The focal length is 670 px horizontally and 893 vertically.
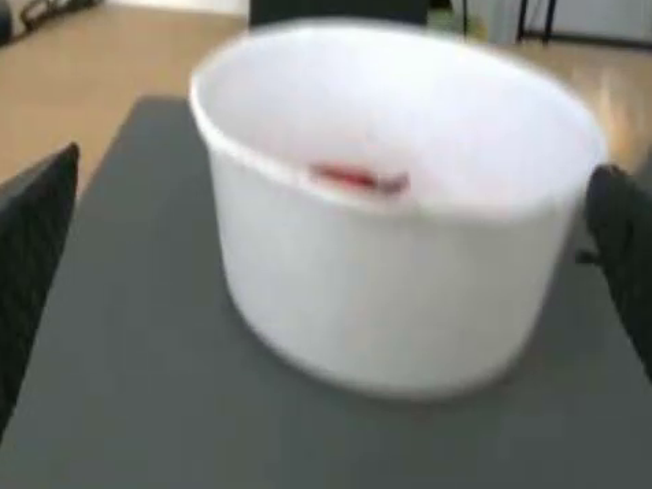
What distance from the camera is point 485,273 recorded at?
12.46 inches

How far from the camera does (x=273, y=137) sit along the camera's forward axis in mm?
457

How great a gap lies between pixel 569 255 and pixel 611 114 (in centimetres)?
12.7

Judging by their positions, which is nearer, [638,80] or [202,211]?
[202,211]

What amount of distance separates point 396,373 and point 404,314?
3.0 cm

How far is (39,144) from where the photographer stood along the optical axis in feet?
1.742

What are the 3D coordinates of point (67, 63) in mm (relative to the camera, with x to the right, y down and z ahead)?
(-276, -145, 685)

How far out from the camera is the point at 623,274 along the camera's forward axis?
118mm

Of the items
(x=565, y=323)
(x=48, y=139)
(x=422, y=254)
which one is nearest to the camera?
(x=422, y=254)

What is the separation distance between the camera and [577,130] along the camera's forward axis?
1.294 ft

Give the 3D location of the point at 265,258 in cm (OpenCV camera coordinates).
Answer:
(-3.1, 0.5, 33.6)

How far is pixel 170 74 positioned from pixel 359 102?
0.911 feet

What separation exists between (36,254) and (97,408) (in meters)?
0.234

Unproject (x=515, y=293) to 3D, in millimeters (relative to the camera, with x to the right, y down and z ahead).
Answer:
(93, 18, 337)

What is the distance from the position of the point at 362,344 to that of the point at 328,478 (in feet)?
0.172

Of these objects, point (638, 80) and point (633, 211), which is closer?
point (633, 211)

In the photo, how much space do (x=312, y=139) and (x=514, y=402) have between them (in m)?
0.202

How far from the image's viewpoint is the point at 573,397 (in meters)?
0.365

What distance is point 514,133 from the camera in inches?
17.29

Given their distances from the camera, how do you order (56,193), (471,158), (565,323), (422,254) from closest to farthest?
1. (56,193)
2. (422,254)
3. (565,323)
4. (471,158)

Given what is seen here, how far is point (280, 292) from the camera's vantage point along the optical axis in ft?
1.113

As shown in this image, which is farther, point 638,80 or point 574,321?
point 638,80

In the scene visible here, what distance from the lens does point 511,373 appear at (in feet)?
1.232
